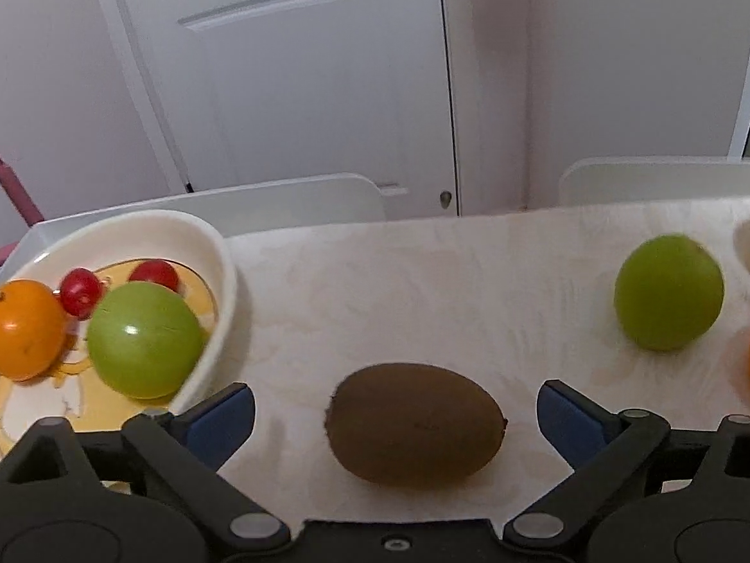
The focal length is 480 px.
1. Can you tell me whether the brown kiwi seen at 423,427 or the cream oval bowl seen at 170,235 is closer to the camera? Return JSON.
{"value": "brown kiwi"}
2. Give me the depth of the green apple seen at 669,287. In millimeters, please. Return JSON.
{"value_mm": 179}
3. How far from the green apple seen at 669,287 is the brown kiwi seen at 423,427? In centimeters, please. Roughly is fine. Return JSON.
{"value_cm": 12}
